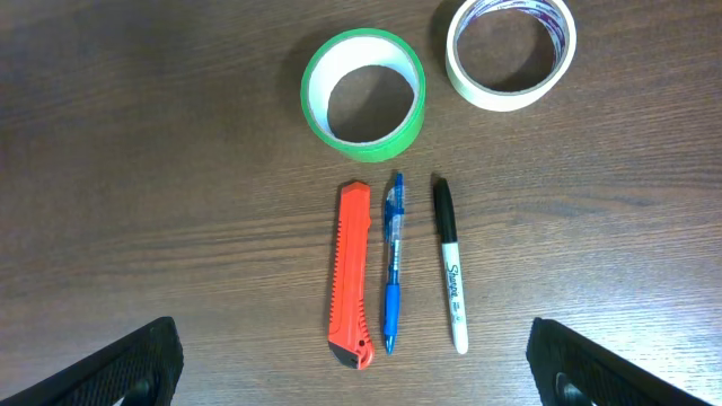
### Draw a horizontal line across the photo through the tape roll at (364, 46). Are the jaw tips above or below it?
below

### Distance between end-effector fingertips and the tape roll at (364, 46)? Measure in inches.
9

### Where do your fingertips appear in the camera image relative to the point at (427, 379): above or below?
above

